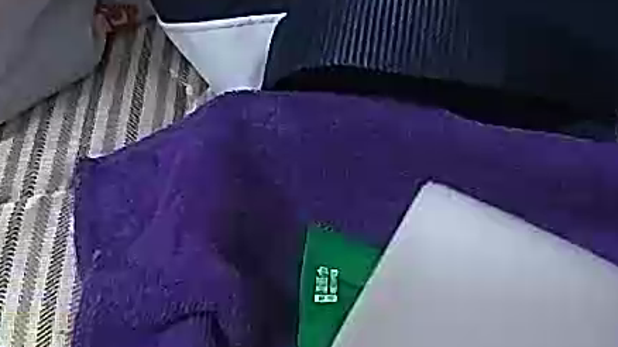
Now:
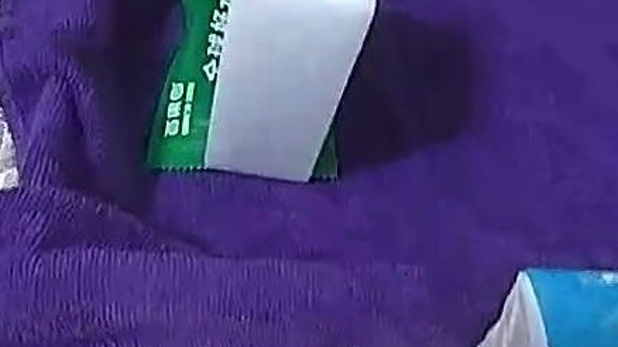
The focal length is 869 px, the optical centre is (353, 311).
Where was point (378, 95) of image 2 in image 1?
out of view
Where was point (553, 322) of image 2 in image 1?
out of view
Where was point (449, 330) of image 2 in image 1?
out of view
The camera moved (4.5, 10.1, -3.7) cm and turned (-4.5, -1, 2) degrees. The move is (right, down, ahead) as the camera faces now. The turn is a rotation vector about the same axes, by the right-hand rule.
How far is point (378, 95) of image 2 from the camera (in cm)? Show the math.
Match in image 1: out of view, so can't triangulate
Depth by eye ≈ 26.8 cm
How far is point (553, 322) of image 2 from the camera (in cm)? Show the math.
Match in image 1: out of view, so can't triangulate
Depth by eye ≈ 16.7 cm
